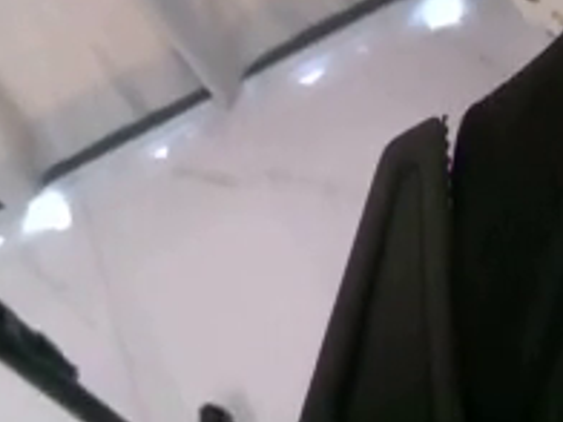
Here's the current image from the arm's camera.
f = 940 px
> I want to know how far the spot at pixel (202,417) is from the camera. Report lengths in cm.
130
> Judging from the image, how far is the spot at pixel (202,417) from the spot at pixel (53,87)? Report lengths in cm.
66
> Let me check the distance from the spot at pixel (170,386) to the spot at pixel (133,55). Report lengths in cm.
58
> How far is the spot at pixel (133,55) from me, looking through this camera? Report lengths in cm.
163
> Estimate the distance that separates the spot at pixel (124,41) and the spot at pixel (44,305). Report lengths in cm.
46
